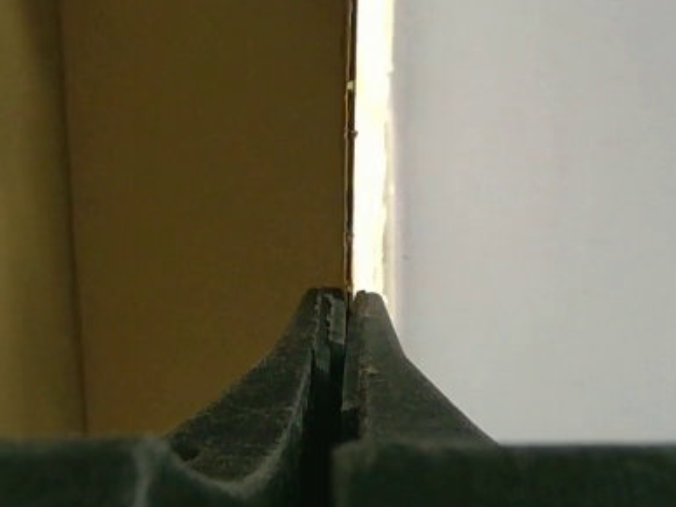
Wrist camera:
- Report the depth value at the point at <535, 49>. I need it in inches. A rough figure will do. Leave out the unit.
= 23
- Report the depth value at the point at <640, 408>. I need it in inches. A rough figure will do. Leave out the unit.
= 26
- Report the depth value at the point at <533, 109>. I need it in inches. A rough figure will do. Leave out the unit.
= 23
